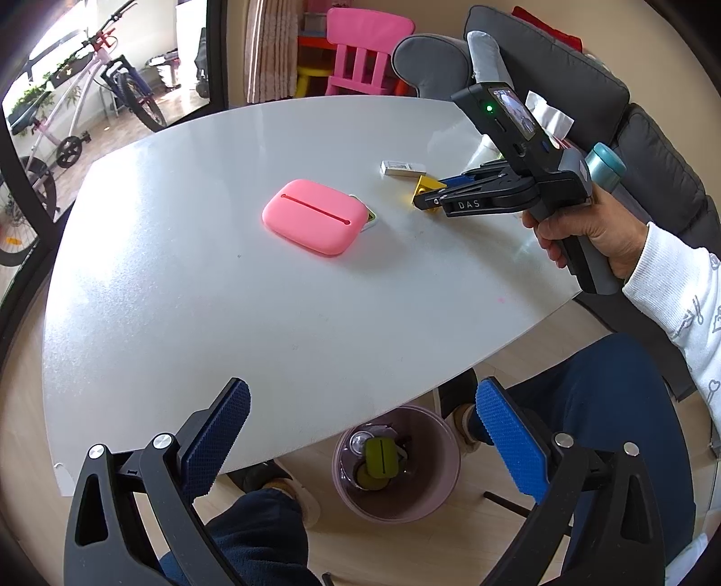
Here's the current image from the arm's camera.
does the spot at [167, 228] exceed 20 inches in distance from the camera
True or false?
false
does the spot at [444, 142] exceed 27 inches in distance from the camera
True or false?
false
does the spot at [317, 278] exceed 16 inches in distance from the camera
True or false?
false
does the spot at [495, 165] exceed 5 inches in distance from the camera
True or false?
true
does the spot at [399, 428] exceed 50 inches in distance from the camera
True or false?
false
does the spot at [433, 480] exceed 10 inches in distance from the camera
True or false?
true
